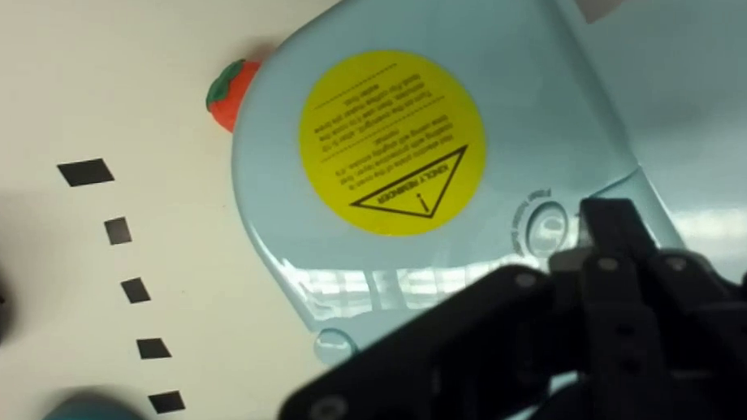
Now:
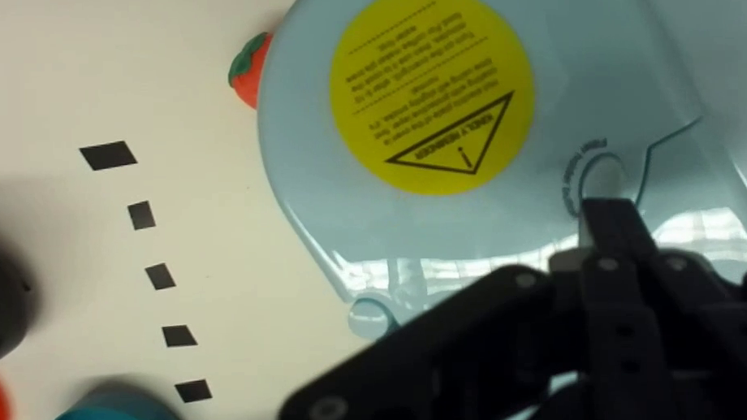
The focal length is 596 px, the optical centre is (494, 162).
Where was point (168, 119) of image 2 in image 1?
[146, 138]
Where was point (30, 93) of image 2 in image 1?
[8, 111]
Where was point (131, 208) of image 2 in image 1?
[107, 223]
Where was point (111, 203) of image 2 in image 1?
[88, 218]
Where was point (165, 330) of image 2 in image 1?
[139, 342]
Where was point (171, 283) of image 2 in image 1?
[146, 297]
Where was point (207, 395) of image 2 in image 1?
[180, 406]
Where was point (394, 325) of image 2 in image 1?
[356, 353]
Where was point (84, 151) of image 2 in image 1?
[61, 168]
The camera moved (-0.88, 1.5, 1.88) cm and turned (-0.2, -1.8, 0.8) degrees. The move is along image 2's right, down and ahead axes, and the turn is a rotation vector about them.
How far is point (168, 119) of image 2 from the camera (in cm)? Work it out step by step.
In image 1: (146, 138)
Lens distortion: small
Corrected for the turn = (146, 138) rotated by (0.2, 1.8, -0.8) degrees = (170, 141)
Parallax in y = 141 − 119 = 22 px
Pixels from centre = 141 − 162 = -21 px
Depth = (focal length × move down − pixels from centre × move ahead) ÷ parallax = (596 × 1.5 − (-21) × 1.88) ÷ 22 = (894 − (-39.48)) ÷ 22 = 933.48 ÷ 22 = 42.4 cm
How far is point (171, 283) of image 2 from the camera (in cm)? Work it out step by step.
In image 1: (146, 297)
Lens distortion: small
Corrected for the turn = (146, 297) rotated by (0.2, 1.8, -0.8) degrees = (173, 297)
Parallax in y = 297 − 283 = 14 px
Pixels from centre = 297 − 162 = 135 px
Depth = (focal length × move down − pixels from centre × move ahead) ÷ parallax = (596 × 1.5 − 135 × 1.88) ÷ 14 = (894 − 253.8) ÷ 14 = 640.2 ÷ 14 = 45.7 cm
